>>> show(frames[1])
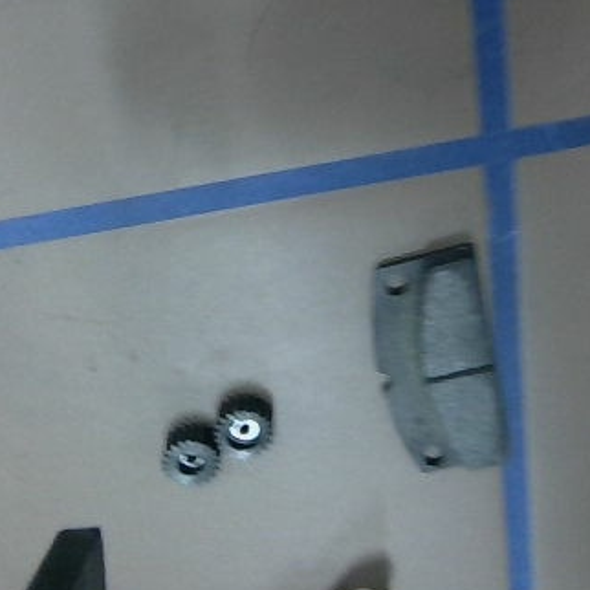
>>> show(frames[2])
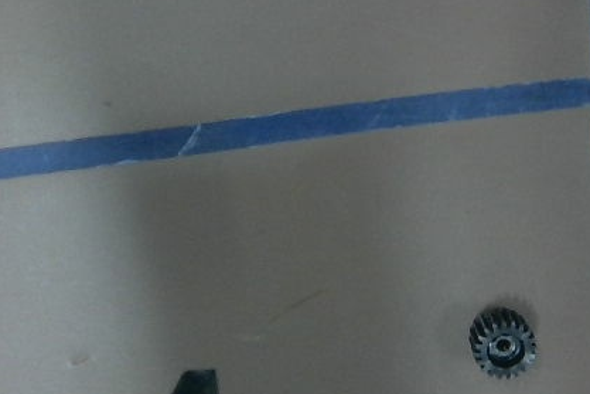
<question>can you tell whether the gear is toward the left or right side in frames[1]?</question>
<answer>left</answer>
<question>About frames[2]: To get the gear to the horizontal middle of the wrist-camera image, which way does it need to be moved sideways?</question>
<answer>left</answer>
